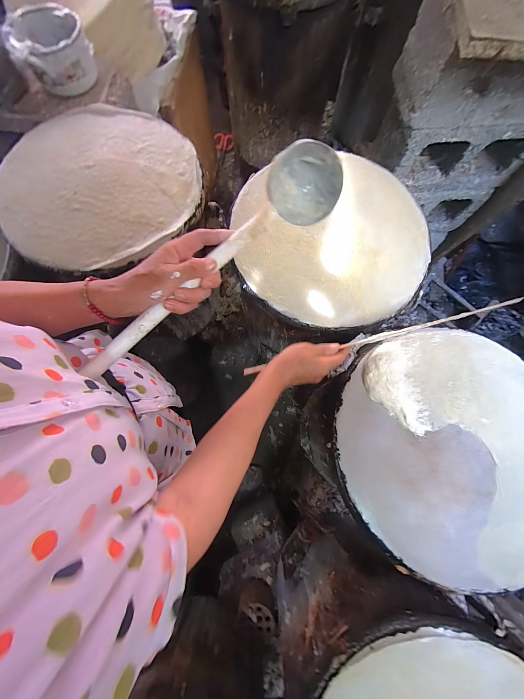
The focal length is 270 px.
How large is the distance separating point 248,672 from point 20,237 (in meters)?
1.052

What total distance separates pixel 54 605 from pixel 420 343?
1.713ft

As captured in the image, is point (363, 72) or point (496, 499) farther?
point (363, 72)

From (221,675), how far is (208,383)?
87.6 cm

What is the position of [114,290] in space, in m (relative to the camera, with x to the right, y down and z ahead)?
(-0.164, -0.066, 0.298)

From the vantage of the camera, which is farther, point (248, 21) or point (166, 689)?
point (248, 21)

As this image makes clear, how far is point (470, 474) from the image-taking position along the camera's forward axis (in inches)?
15.49

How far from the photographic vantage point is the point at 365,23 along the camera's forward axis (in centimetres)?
81.7

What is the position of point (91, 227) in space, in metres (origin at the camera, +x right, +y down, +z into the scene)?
(-0.310, -0.223, 0.488)

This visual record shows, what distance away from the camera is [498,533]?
1.253 ft

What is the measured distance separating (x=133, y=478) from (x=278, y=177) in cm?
36.7

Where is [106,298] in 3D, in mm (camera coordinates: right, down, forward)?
(-174, -57, 299)

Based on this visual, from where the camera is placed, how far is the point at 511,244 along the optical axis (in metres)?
1.321

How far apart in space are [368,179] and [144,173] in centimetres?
44.4

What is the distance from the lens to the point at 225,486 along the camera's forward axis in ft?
0.943

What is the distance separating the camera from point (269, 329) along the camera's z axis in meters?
0.638

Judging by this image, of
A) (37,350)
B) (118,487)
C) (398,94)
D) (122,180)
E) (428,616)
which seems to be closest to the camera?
(118,487)

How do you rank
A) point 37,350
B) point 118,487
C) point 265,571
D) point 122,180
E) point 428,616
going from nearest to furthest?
point 118,487 → point 37,350 → point 428,616 → point 122,180 → point 265,571

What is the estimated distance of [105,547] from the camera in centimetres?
18.1

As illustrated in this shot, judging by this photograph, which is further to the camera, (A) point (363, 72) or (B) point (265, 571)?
(A) point (363, 72)

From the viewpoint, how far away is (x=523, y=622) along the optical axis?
0.915 metres

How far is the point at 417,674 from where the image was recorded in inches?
13.66

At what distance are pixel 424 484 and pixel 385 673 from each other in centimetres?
24.1
